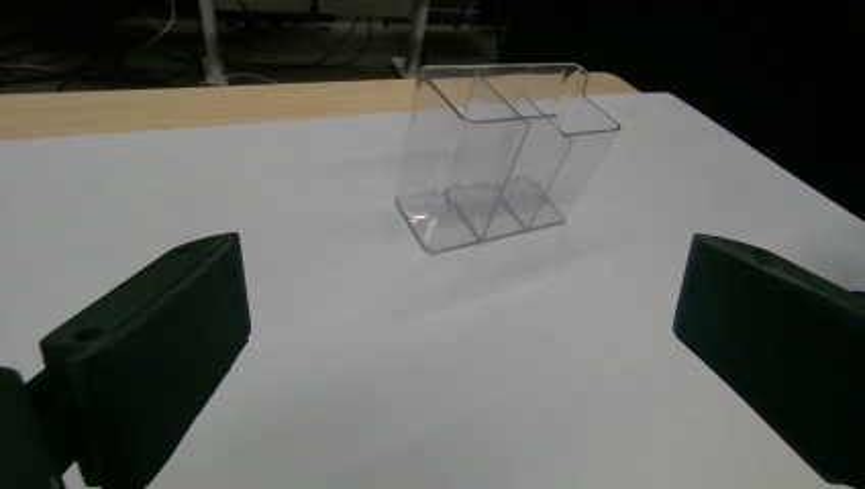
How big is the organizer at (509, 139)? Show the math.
True size ≈ 13.5 cm
Edges: (402, 159), (601, 155)
Size in the image = √((601 − 402)² + (159 − 155)²) = 199 px
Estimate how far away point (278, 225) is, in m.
0.29
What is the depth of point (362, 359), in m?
0.23
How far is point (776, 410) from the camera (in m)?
0.07
